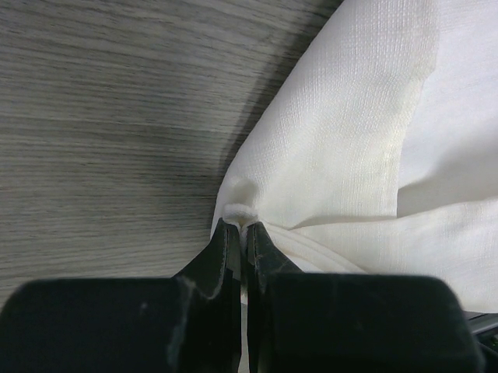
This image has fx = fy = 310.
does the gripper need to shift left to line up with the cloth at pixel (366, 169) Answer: no
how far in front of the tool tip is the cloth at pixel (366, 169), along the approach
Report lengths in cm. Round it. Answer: 3 centimeters
